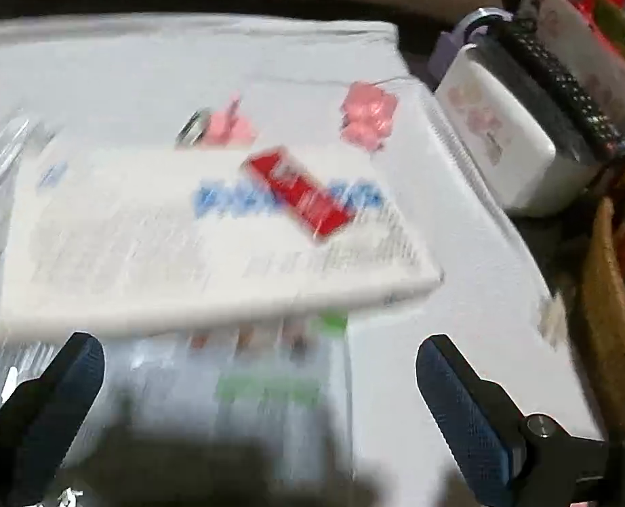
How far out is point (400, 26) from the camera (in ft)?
3.22

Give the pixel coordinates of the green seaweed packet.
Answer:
[194, 464]

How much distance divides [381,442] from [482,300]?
14.0 cm

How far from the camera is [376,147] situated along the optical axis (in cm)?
36.0

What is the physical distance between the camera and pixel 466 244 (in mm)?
327

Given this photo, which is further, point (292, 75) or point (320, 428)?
point (292, 75)

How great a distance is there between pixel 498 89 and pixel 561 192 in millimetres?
110

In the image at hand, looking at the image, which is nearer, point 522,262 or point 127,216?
point 127,216

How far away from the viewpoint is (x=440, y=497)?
205mm

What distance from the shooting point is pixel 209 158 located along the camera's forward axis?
10.03 inches

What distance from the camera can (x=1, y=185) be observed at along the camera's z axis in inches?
8.16

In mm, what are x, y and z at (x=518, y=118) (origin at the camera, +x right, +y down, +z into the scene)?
(183, -112, 320)

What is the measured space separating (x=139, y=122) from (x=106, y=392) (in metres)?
0.21

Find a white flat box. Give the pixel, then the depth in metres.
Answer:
(208, 240), 0.217 metres

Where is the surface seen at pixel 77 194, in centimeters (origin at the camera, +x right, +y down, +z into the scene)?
(-13.0, -3.2, 20.5)

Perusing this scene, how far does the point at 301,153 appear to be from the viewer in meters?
0.29

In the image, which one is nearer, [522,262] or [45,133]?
[45,133]

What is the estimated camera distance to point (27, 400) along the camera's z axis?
72mm

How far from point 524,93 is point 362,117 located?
152 mm

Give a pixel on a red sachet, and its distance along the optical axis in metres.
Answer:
(299,193), 0.260 metres
